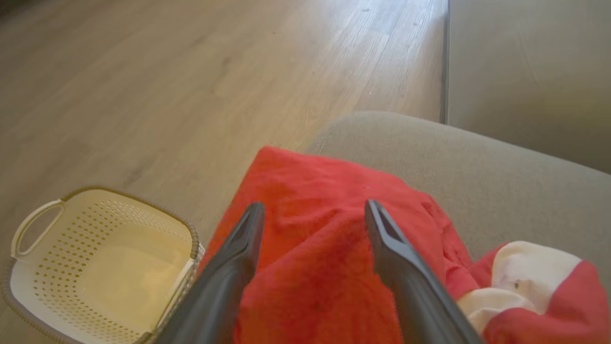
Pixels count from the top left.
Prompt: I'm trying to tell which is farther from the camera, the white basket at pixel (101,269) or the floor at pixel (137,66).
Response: The floor

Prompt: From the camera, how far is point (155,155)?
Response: 77.6 cm

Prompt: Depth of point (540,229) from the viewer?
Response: 21.9 cm

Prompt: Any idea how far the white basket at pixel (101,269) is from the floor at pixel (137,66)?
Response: 80.7 cm

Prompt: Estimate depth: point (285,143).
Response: 78.7 cm

